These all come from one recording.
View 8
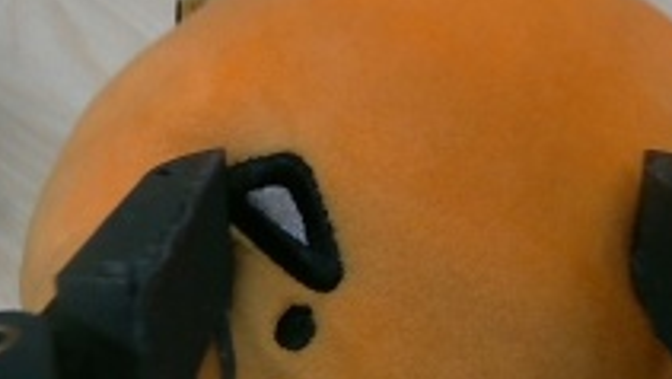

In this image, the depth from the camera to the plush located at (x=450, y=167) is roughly 9.1 cm.
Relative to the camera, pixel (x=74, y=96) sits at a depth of 22.5 cm.
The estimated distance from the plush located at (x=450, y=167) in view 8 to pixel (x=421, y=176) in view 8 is 0.4 cm.
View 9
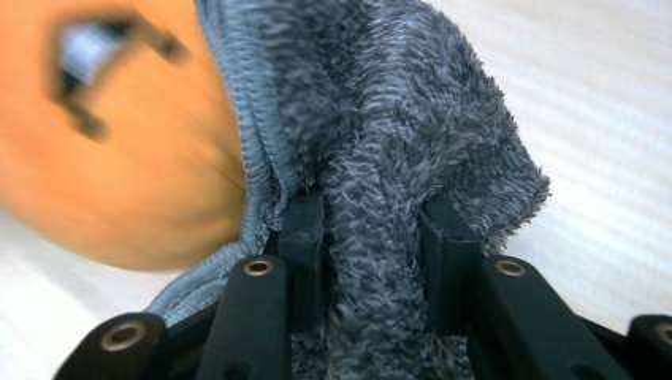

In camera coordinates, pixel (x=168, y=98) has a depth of 11.0 cm.
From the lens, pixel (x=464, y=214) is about 10.2 cm away.
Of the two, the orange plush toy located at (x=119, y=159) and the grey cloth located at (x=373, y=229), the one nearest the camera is the grey cloth.
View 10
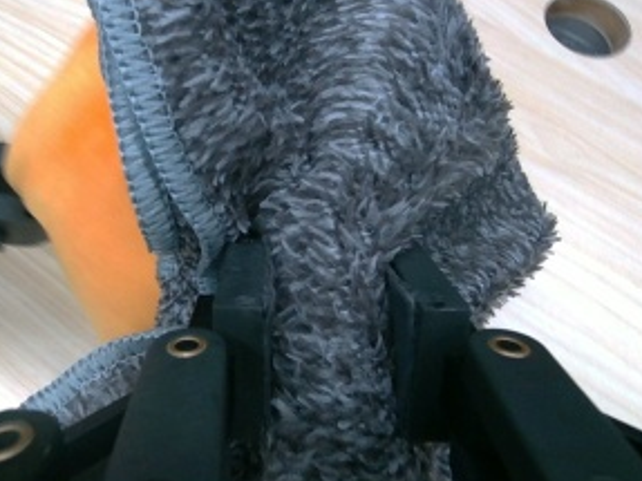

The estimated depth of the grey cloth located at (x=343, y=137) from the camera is 8.8 cm.
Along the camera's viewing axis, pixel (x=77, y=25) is 25.8 cm out.
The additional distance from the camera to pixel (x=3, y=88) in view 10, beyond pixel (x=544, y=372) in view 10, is 17.2 cm.
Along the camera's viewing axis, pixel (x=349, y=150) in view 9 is 8.7 cm out.
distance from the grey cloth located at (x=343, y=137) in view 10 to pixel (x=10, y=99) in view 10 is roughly 22.9 cm
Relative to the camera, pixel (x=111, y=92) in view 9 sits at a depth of 10.9 cm.
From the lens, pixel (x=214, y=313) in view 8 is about 8.7 cm away.
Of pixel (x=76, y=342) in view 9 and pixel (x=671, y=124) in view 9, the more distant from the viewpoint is pixel (x=671, y=124) in view 9.
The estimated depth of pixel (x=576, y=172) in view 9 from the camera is 16.7 cm.
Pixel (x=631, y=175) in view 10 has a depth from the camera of 26.0 cm.
